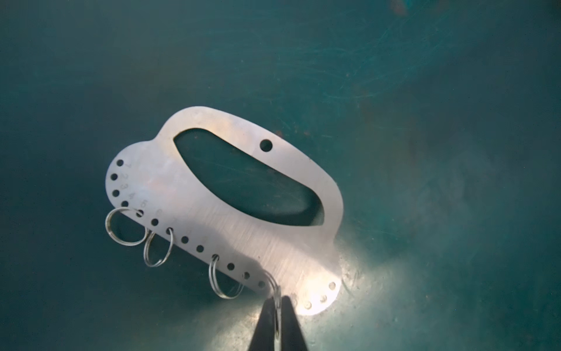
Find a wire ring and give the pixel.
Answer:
(275,287)

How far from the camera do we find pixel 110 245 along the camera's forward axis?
0.116 metres

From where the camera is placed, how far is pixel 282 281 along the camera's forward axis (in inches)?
4.91

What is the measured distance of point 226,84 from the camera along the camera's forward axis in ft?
0.423

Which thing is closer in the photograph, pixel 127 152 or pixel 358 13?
pixel 127 152

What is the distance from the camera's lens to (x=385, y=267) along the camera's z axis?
140mm

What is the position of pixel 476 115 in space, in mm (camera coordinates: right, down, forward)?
(158, -58, 155)

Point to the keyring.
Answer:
(213,275)

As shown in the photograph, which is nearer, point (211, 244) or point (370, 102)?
point (211, 244)

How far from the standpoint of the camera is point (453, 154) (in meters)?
0.151

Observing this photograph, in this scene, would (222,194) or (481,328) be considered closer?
(222,194)

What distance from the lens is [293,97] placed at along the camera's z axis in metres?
0.135

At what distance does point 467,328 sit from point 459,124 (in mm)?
145

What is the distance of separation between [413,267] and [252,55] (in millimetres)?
180

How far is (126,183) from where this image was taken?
11.8cm

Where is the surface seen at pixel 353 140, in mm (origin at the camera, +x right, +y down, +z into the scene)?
(55, -35, 140)

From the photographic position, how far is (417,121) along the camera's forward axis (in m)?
0.148

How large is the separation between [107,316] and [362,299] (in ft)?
0.527
